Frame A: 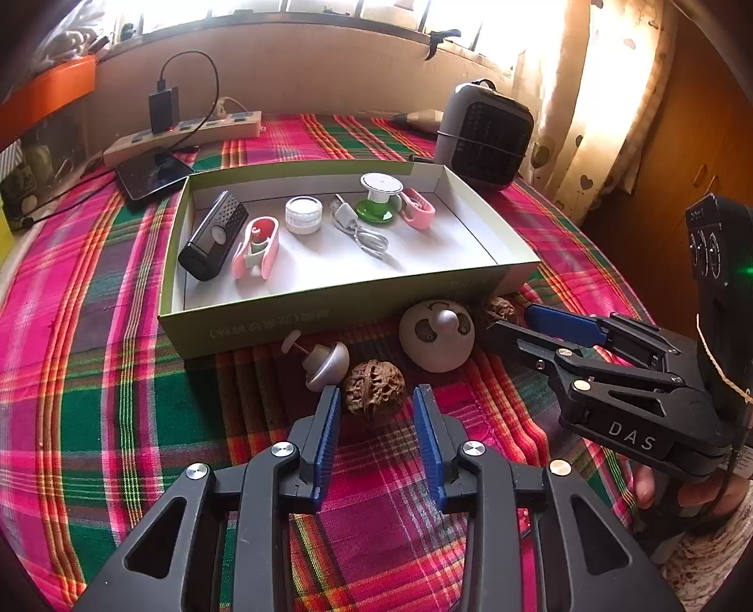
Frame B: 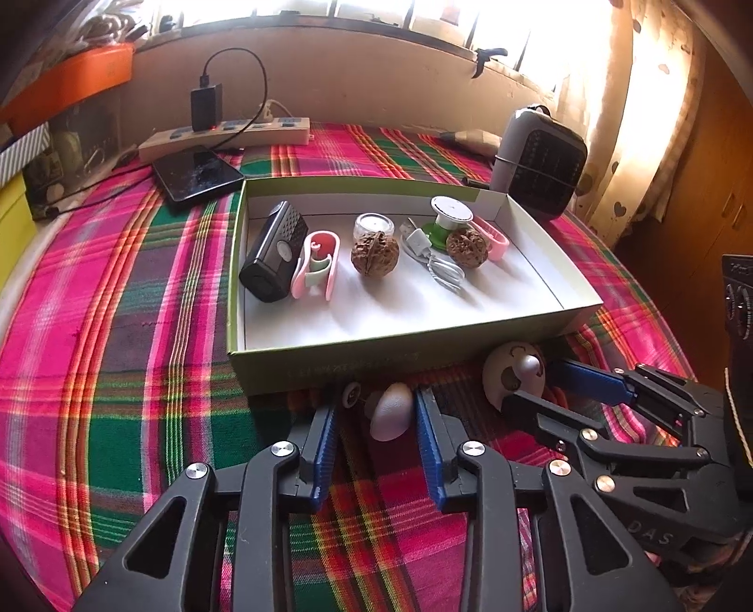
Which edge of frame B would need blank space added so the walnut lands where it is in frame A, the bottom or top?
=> top
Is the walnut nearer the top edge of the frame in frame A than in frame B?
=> no
